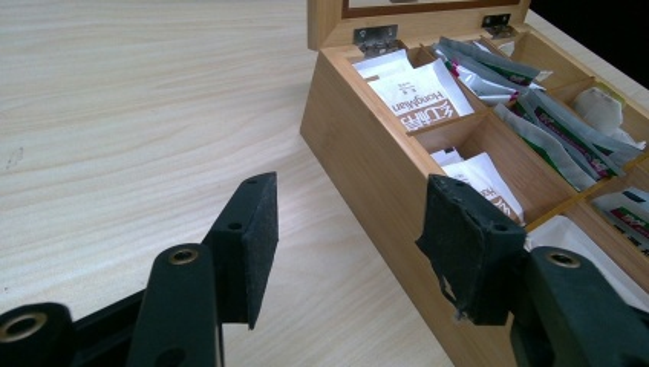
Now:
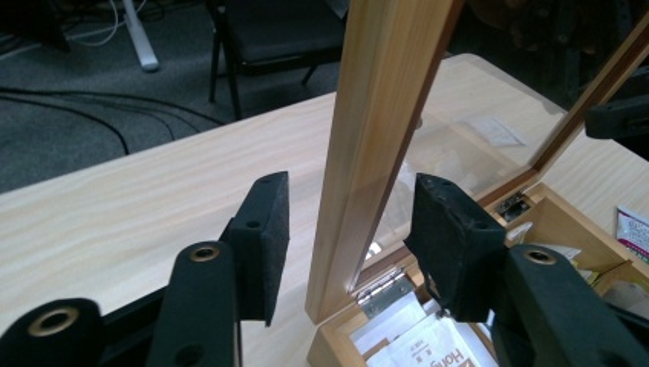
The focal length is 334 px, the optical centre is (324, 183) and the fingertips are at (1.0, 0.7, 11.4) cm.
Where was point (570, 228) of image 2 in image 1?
[548, 56]
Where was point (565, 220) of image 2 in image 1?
[546, 51]
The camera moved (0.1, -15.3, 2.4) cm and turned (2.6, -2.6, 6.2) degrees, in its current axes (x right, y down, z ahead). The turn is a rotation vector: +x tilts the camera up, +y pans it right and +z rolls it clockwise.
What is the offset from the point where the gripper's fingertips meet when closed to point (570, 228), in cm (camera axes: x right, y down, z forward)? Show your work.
In image 1: (548, 56)
Lens distortion: small
Without the rotation = (548, 56) rotated by (-2.6, 2.6, -6.2) degrees = (552, 45)
Shift in y = 45 − 228 = -183 px
Pixels from centre = 45 − 183 = -138 px
Depth = (focal length × move down − pixels from centre × move ahead) / shift = (334 × (-15.3) − (-138) × 2.4) / (-183) = (-5110.2 − (-331.2)) / (-183) = -4779 / (-183) = 26.1 cm
Right of the camera ≈ 19.4 cm
Down from the camera ≈ 3.6 cm
From the fingertips = (right, down, depth) − fingertips = (19.4, 3.6, 26.1) − (1.0, 0.7, 11.4) = (18.4, 2.9, 14.7) cm
Between the fingers? no
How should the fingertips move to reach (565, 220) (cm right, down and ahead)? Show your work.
In image 1: (546, 51)
Lens distortion: small
Without the rotation = (546, 51) rotated by (-2.6, 2.6, -6.2) degrees = (549, 40)
Shift in y = 40 − 220 = -180 px
Pixels from centre = 40 − 183 = -143 px
Depth = (focal length × move down − pixels from centre × move ahead) / shift = (334 × (-15.3) − (-143) × 2.4) / (-180) = (-5110.2 − (-343.2)) / (-180) = -4767 / (-180) = 26.5 cm
Right of the camera ≈ 19.4 cm
Down from the camera ≈ 3.0 cm
From the fingertips = (right, down, depth) − fingertips = (19.4, 3.0, 26.5) − (1.0, 0.7, 11.4) = (18.4, 2.3, 15.1) cm
Between the fingers? no
